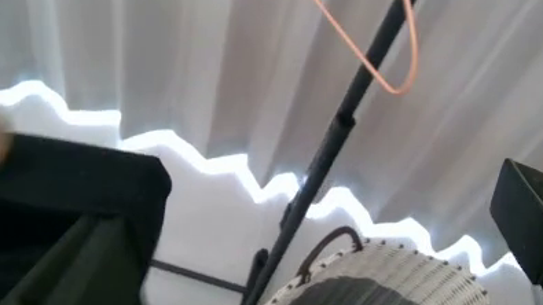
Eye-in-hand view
How far back from the lens is the point at <179, 239> (centimetres)? A rough figure will do. Answer: Roughly 121 cm.
Let me know the depth of the point at <260, 29>. [centimetres] A rough figure will do. Answer: Around 109 cm.
How far away does the point at <468, 175> sit from the point where this was shot (centimetres)? A rough figure will do. Answer: 125 cm, roughly.
Which is nearer to us in this shot, the point at <168, 246> or the point at <392, 264>? Answer: Closer: the point at <392, 264>
Depth of the point at <421, 99> from the viewer (centimetres)? A rough figure will do. Answer: Its depth is about 111 cm.
What's the depth to the point at <124, 29> (centimetres)? A rough figure will do. Answer: Close to 119 cm.
